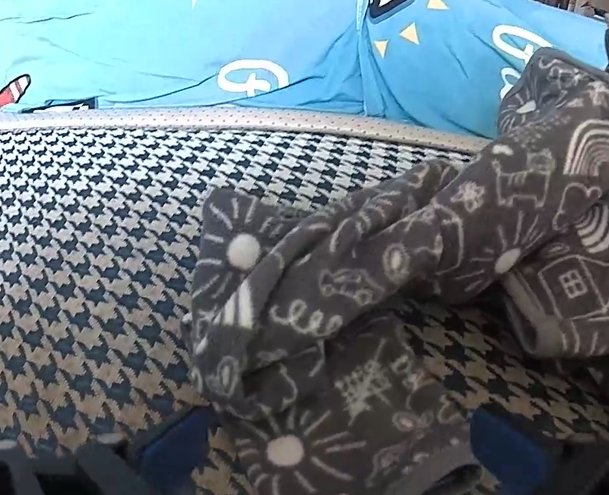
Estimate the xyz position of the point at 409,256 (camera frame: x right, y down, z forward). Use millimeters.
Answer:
(48, 4, 218)

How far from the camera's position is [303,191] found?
39.0 cm

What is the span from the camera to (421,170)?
0.844ft

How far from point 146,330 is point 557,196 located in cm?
23.9

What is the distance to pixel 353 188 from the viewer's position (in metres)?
0.397

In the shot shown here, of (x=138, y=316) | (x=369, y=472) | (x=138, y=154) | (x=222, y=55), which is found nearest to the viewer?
(x=369, y=472)

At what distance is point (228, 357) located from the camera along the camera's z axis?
191 millimetres

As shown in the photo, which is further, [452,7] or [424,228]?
[452,7]

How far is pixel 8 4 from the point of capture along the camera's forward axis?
0.506 m

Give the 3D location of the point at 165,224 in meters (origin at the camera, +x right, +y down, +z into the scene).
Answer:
(-0.104, -0.019, 0.355)

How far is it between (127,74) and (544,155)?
0.470 metres

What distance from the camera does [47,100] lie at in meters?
0.534

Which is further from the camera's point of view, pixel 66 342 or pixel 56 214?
pixel 56 214

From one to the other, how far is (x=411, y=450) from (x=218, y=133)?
382mm

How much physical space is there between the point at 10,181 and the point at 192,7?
26.7cm

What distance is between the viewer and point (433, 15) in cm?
46.1

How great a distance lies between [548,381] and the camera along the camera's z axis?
0.246 m

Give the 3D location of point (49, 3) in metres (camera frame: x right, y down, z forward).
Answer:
(-0.328, -0.317, 0.501)

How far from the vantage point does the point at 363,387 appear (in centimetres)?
23.2

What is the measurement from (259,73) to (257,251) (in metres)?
0.326

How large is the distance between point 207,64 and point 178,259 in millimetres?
280

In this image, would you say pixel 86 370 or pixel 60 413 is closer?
pixel 60 413

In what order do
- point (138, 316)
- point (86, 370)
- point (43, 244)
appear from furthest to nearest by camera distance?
point (43, 244) > point (138, 316) > point (86, 370)
